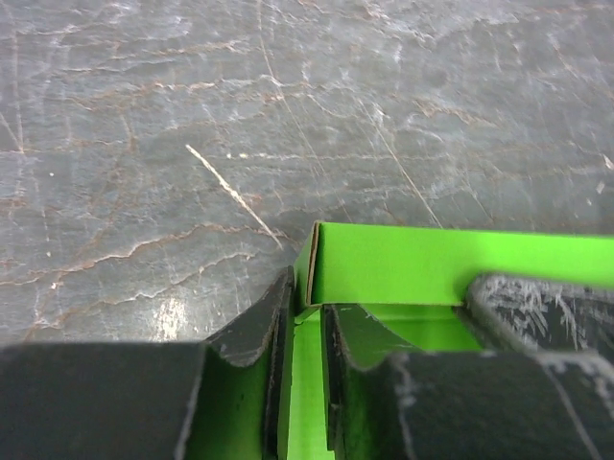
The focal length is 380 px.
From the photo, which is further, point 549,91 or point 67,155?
point 549,91

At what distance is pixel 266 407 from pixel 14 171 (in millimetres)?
179

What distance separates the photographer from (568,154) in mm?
219

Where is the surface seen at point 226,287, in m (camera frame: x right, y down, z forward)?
(-0.040, 0.027, 0.176)

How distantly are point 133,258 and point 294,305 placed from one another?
0.289 feet

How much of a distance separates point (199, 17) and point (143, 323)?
0.525ft

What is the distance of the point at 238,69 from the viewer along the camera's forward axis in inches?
7.78

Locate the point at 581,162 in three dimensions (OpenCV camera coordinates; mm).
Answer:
(158, -40, 219)

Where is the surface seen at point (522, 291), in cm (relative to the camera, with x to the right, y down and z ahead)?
(5.8, 1.7, 10.3)

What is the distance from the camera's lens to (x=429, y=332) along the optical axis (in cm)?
17.9

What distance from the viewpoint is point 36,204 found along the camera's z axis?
6.70 inches

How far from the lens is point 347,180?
0.639ft

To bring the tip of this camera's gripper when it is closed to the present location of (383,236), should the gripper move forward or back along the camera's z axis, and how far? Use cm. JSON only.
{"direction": "back", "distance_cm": 3.8}

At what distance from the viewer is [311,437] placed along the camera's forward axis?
157mm

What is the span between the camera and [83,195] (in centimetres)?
17.4

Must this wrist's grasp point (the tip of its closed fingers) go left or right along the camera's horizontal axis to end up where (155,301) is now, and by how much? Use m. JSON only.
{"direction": "left", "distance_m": 0.069}

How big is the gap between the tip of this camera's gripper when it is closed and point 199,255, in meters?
0.059

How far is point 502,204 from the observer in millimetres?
206

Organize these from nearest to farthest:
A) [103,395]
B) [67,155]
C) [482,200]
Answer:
[103,395] < [67,155] < [482,200]

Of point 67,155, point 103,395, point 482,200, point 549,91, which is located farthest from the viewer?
point 549,91

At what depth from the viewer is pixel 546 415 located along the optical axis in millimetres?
30

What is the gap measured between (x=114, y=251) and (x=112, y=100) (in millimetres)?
76

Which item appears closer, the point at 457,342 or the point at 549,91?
the point at 457,342

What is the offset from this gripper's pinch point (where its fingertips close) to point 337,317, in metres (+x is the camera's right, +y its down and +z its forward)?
(0.009, 0.003, -0.052)

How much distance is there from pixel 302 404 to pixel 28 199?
154 millimetres

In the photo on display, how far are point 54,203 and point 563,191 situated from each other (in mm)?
266

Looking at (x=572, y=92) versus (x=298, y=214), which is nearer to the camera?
(x=298, y=214)
